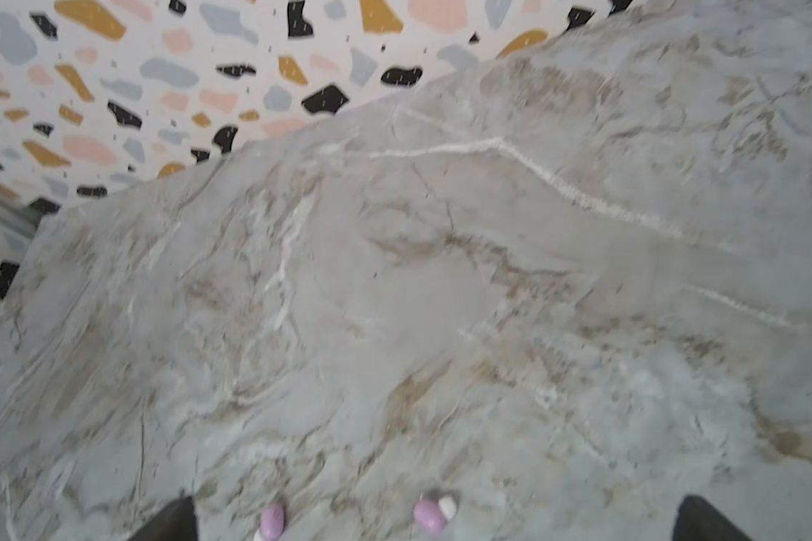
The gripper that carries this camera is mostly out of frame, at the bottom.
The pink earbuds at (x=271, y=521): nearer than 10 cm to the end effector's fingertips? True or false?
False
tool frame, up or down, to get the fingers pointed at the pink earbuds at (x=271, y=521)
Down
